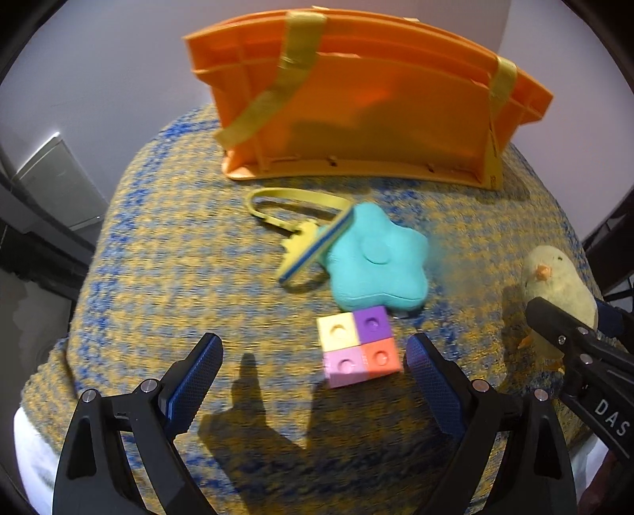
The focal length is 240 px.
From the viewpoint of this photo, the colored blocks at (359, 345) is 125 mm away.
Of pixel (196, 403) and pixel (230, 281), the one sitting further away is pixel (230, 281).
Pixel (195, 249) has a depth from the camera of 171 mm.
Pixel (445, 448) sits 105 mm from the camera.
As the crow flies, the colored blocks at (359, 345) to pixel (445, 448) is 98 mm.
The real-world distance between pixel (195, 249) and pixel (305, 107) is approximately 136 mm.
